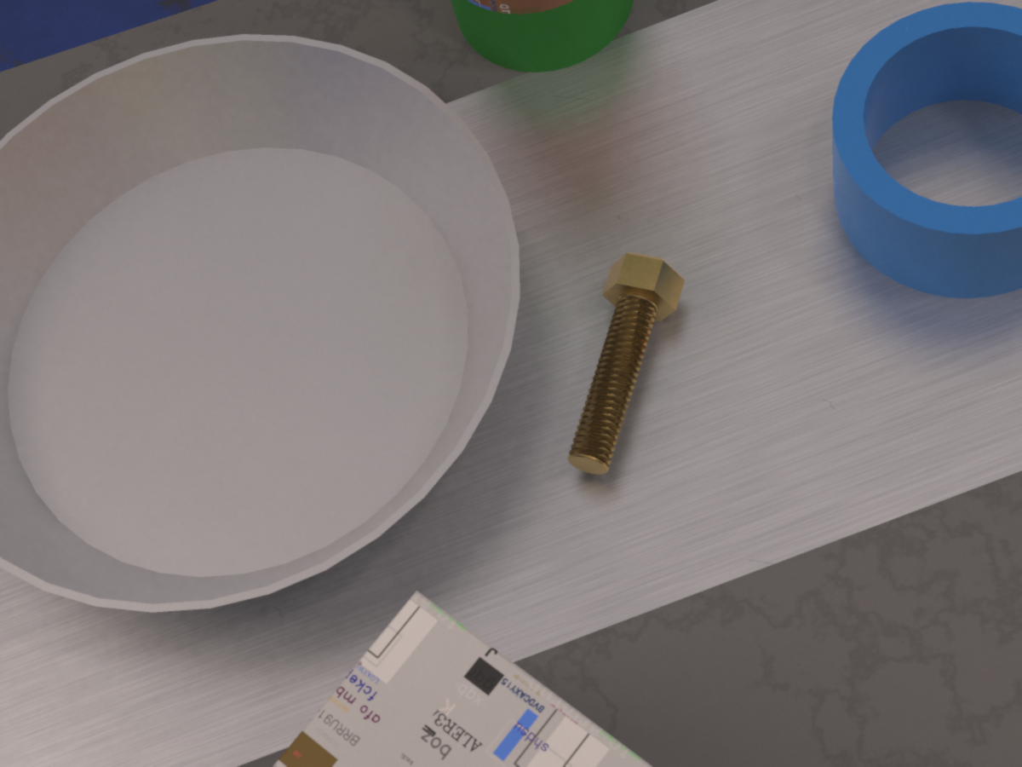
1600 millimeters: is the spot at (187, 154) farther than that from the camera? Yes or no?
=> no
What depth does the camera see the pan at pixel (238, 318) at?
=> 724 millimeters
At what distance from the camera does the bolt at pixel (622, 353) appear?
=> 673 millimeters
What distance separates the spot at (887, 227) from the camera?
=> 657 millimeters
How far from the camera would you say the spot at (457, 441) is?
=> 643 millimeters
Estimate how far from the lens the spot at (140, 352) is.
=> 725 millimeters
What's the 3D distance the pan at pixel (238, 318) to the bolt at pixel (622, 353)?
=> 157 millimeters
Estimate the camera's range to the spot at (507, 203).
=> 678 millimeters
